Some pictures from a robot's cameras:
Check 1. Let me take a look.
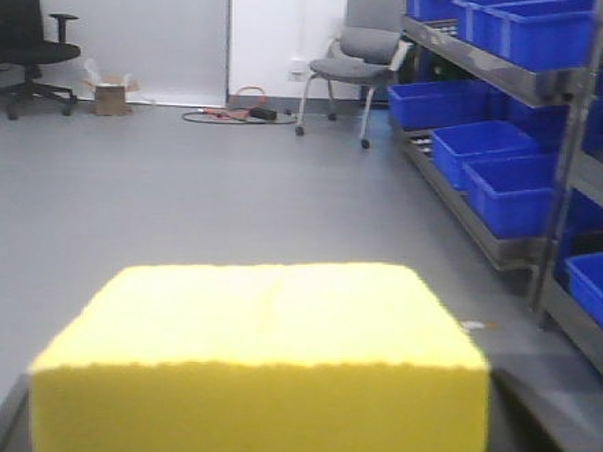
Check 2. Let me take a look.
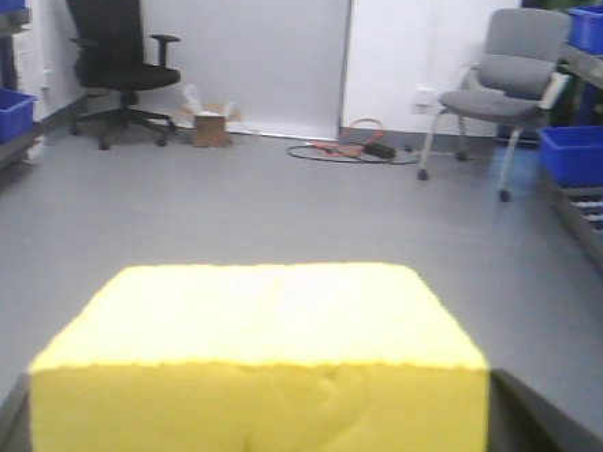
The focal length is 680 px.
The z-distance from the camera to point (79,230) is 269 cm.
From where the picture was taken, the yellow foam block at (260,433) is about 8 cm away.
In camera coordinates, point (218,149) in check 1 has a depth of 373 cm.
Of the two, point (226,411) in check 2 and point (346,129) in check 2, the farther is point (346,129) in check 2.
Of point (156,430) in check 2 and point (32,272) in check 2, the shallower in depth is point (156,430) in check 2.
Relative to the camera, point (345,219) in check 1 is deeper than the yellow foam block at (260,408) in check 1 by 275 cm.
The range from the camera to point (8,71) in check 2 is 330 cm.
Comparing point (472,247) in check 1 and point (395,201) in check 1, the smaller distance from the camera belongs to point (472,247) in check 1.
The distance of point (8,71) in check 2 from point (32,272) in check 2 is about 145 cm.
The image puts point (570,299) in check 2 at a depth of 233 cm.
